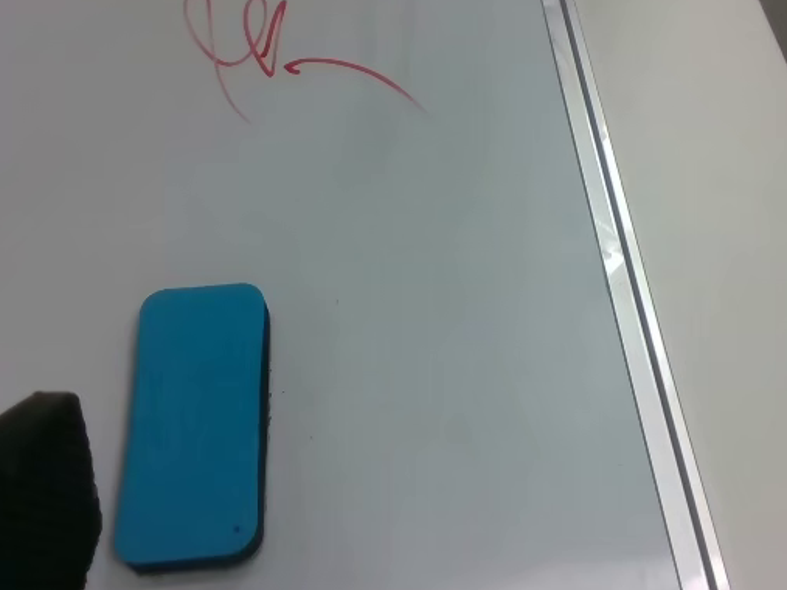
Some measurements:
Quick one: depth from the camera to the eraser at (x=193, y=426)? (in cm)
Estimated at 38.8 centimetres.
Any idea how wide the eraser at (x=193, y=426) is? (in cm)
5.7 centimetres or so.
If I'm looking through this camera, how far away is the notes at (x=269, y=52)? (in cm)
53.0 centimetres.
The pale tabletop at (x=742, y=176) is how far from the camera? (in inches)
19.1 inches.
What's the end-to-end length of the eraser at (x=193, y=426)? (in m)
That's around 0.125 metres.
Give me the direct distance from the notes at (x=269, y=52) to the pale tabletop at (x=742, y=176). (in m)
approx 0.268 metres
